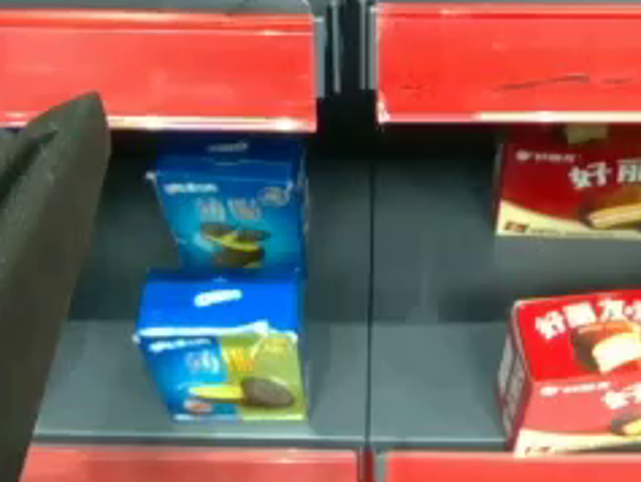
Prompt: Tell me the depth offset from pixel (526, 28) to pixel (274, 402). Measure in millimeters. Roughly is fine. Just the number.
Response: 311

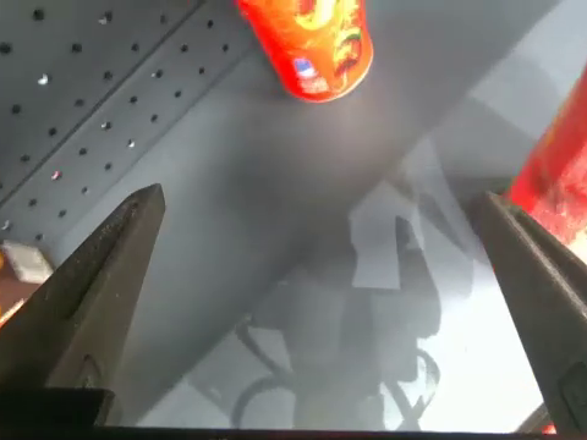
Prompt: Tell me the depth offset from pixel (47, 367) to pixel (138, 350). Measure in millimeters. Roughly is fine. Just the number.
Response: 160

